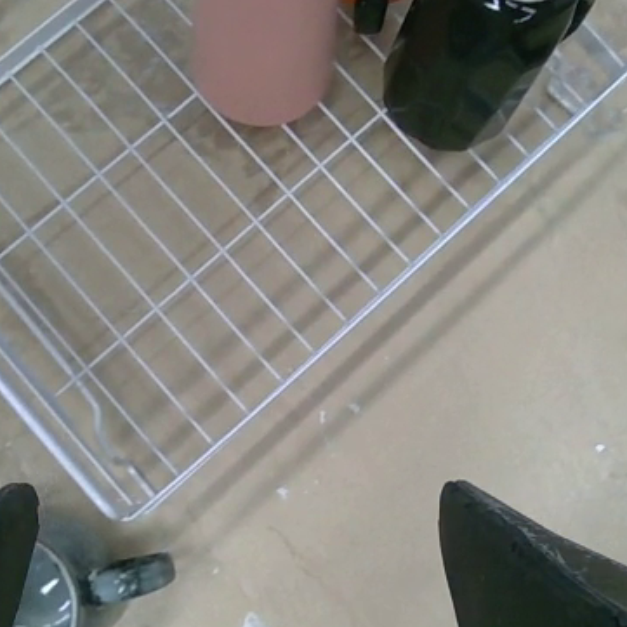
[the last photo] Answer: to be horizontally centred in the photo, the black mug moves left.
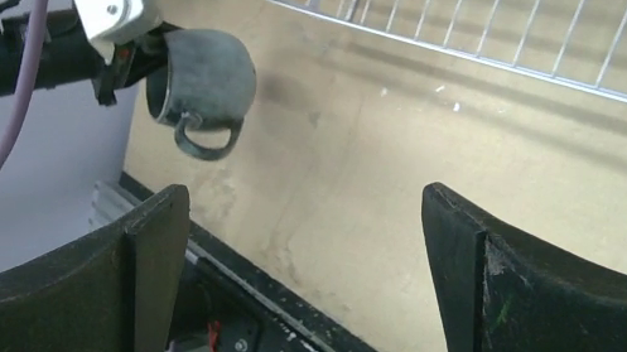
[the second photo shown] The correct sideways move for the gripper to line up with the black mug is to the left.
